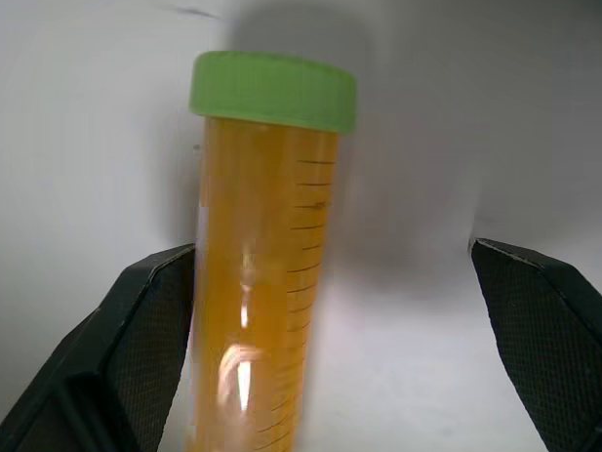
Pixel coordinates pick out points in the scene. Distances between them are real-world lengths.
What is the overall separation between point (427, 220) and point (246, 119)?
0.192 feet

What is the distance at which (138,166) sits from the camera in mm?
102

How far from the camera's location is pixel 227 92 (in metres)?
0.073

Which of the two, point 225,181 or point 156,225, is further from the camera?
point 156,225

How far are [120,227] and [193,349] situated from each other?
0.040m

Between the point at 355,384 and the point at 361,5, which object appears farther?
the point at 355,384

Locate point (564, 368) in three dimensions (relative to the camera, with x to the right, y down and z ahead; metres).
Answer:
(0.045, 0.024, 0.066)

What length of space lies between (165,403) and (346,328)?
5.6 centimetres

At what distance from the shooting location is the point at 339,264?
0.108 m

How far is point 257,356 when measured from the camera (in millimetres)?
86

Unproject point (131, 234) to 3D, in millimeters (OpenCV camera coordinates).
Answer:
(-47, 2, 106)

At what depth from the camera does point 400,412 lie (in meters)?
0.121

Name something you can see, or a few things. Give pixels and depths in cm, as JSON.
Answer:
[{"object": "tube", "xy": [263, 280], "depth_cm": 8.0}]

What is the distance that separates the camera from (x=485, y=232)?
10.6 centimetres

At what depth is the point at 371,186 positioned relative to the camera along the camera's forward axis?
0.337 feet

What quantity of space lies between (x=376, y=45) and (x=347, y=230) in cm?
4.7

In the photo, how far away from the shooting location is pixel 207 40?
0.307 feet
